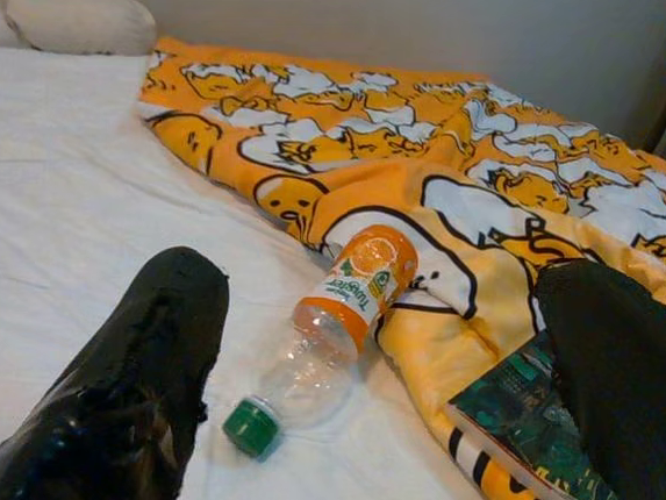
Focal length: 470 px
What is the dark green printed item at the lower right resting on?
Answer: It's lying on the patterned orange and yellow blanket.
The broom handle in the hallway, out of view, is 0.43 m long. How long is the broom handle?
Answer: The broom handle is 0.43 m long.
is the dark-covered paperback book at (534, 427) closer than 10 cm to the camera
(yes/no)
Answer: No.
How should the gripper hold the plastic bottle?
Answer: Gently around the body, without crushing it.
Tell me the distance from the viewpoint to point (83, 33). (in centimeters) Round it.
Answer: About 96 cm.
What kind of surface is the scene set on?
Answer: It looks like a bed with a white sheet.
